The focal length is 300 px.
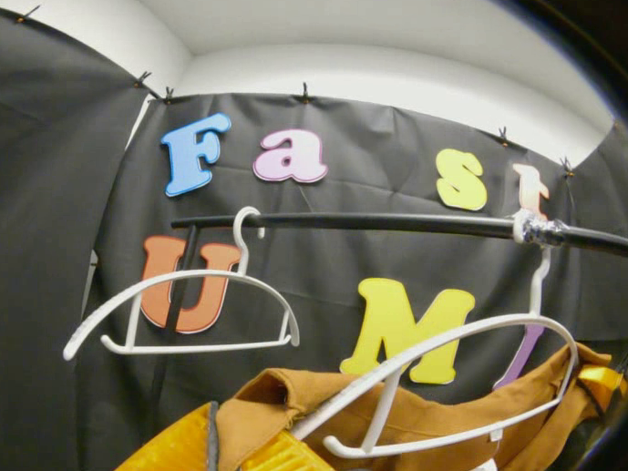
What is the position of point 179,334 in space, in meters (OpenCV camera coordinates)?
(-0.338, 0.290, 0.647)

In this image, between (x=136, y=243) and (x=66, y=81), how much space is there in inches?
26.98

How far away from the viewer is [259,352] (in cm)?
65.4

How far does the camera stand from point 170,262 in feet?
2.326

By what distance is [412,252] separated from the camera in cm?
75.0

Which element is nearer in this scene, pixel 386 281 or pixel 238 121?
pixel 386 281

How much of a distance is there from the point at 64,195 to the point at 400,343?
3.328 ft

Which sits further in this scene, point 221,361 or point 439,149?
point 439,149

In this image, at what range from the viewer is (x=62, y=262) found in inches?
22.62

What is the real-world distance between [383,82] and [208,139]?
1470 millimetres

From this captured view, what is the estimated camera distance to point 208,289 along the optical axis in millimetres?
684

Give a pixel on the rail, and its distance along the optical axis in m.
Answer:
(373, 223), 0.258 m

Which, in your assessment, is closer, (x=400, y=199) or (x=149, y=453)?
(x=149, y=453)

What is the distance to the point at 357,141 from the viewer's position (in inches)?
35.63

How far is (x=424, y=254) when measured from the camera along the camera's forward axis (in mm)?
749

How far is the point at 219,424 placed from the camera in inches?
3.70

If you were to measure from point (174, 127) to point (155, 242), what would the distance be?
533mm

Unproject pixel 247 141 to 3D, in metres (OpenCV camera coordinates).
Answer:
(-0.195, -0.352, 0.892)
